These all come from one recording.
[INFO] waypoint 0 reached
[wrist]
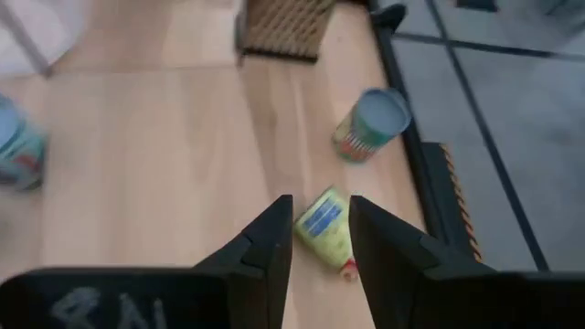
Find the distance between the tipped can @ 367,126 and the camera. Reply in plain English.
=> 328 mm, roughly.
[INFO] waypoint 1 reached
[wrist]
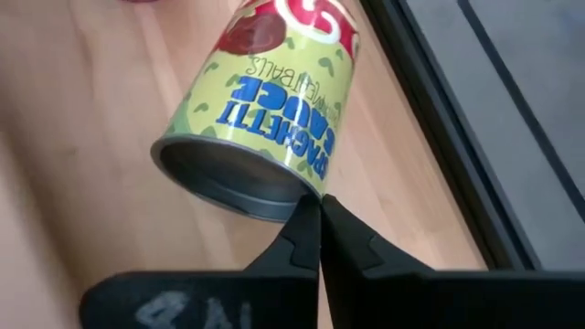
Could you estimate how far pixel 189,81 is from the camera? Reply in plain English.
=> Roughly 179 mm from the viewpoint.
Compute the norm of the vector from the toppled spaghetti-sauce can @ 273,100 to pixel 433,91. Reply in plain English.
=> I get 142 mm.
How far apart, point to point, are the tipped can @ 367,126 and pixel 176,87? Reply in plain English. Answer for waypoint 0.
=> Close to 216 mm.
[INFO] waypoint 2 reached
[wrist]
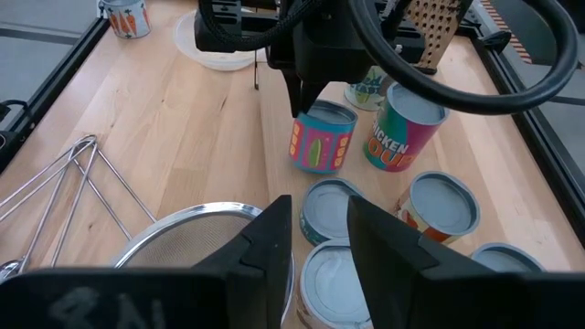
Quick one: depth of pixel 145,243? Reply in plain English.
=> That's 289 mm.
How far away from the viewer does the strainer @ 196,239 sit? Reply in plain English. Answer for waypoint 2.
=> Depth: 305 mm.
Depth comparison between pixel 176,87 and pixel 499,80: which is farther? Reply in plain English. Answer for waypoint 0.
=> Pixel 499,80 is the farther one.
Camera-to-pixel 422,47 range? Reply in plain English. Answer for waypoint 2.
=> 241 mm from the camera.
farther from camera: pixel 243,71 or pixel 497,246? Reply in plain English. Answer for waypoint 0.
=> Pixel 497,246 is farther.
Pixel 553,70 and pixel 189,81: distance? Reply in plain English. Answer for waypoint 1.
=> Around 1747 mm.
